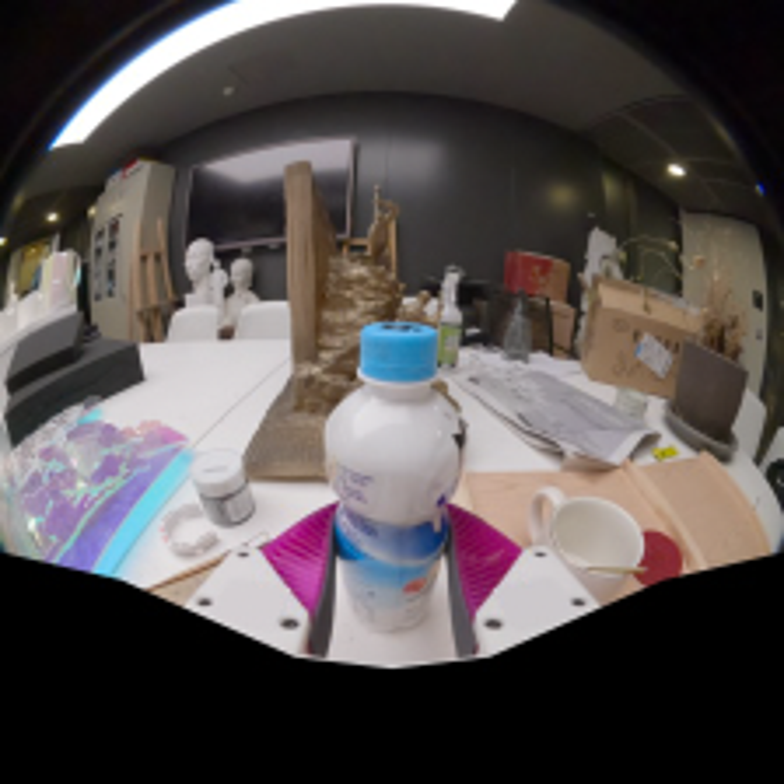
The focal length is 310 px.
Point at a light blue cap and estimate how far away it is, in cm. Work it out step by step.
Pixel: (400, 351)
Endpoints: (362, 351), (435, 351)
Size in the image = 435 - 362 = 73 px
Real size ≈ 2.4 cm
Depth = focal length · real size / size in the image = 310 · 2.4 / 73 = 10.2 cm
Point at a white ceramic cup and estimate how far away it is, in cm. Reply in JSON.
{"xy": [582, 533], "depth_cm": 20.0}
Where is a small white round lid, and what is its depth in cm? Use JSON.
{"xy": [218, 470], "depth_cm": 24.0}
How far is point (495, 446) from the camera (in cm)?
42.1
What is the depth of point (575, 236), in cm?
206.8
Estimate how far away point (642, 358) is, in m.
0.64
